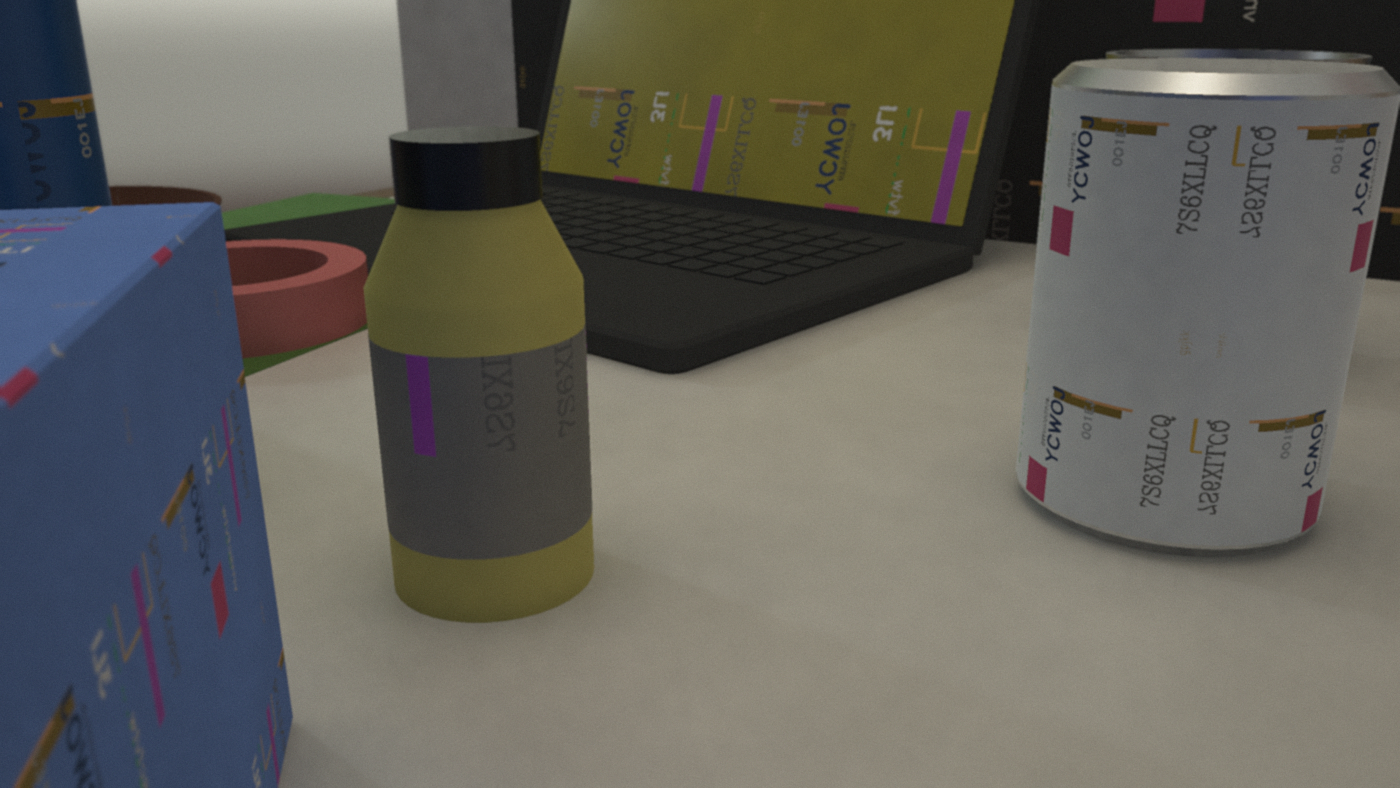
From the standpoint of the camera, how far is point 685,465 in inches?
12.74

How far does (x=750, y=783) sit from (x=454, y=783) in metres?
0.050

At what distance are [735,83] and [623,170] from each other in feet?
0.300

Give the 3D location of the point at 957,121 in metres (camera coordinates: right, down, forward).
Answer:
(0.125, -0.133, 0.556)

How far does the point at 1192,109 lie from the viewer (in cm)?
23.7

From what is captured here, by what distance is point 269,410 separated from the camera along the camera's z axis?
0.369 meters

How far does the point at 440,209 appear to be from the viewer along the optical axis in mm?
221

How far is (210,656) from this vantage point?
0.497ft

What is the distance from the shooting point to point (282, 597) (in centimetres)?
25.3

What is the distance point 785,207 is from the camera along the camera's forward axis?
616 millimetres

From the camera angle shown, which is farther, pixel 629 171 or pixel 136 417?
pixel 629 171

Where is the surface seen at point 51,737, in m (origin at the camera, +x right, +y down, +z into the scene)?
(-0.054, 0.029, 0.096)

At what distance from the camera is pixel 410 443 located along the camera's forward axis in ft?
0.761

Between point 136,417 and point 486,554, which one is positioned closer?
point 136,417

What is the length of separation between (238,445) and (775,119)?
48.6 centimetres

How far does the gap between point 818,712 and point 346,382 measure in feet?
0.795

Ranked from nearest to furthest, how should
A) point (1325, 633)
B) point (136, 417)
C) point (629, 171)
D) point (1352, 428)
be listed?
point (136, 417) < point (1325, 633) < point (1352, 428) < point (629, 171)
